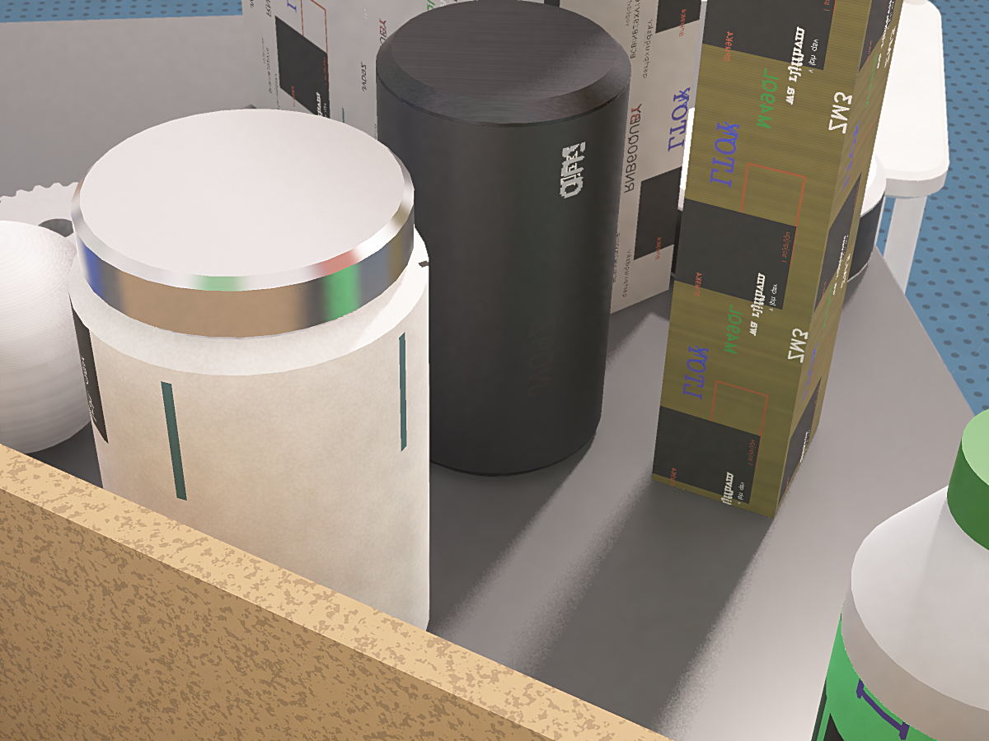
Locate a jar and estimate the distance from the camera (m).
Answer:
(264, 343), 0.303 m

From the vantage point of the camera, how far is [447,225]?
1.293 feet

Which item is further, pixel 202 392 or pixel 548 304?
pixel 548 304

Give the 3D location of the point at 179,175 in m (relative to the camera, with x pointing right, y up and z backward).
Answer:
(-0.066, 0.041, -0.322)

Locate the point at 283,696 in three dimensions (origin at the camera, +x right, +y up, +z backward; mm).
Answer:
(-35, -54, -254)

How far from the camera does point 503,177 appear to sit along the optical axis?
1.254 ft

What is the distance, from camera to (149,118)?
0.61 meters

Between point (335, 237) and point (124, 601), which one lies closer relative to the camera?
point (124, 601)

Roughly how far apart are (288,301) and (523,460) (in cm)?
15.6

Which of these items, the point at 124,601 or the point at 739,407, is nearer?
the point at 124,601

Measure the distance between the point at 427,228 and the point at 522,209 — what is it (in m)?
0.03

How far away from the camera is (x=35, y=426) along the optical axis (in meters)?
0.42

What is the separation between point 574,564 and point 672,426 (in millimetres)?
48

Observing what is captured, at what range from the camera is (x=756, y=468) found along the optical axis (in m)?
0.43

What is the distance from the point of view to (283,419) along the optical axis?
1.019 ft

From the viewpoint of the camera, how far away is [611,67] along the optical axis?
38.9 centimetres

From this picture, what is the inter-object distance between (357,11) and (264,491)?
25.0 cm

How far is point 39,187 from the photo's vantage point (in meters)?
0.52
